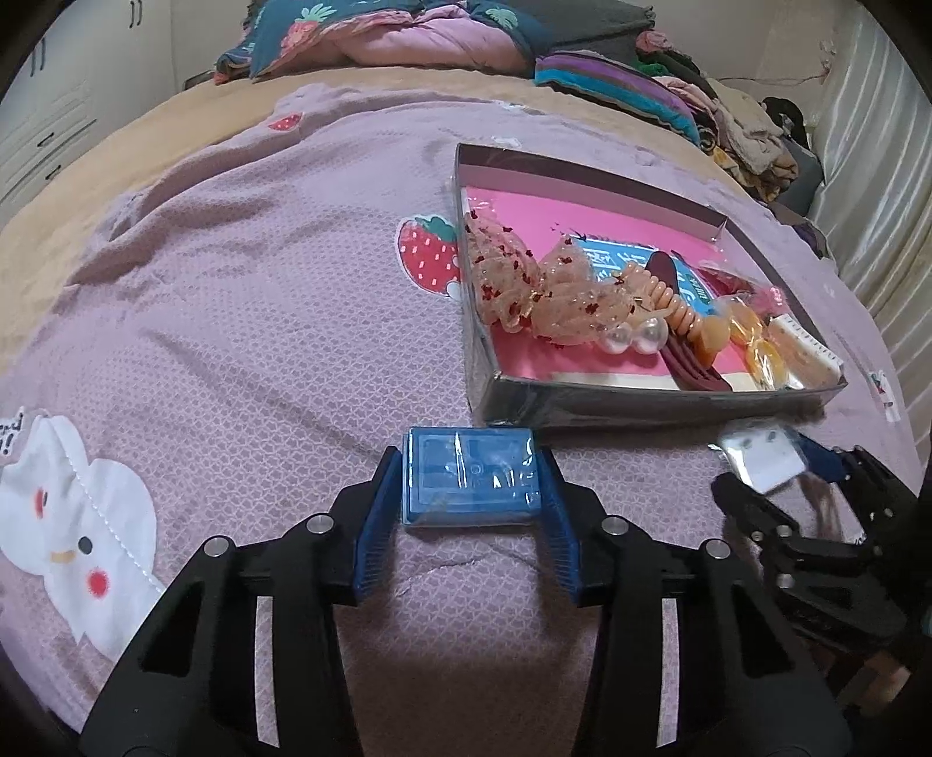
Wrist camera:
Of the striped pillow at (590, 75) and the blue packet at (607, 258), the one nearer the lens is the blue packet.
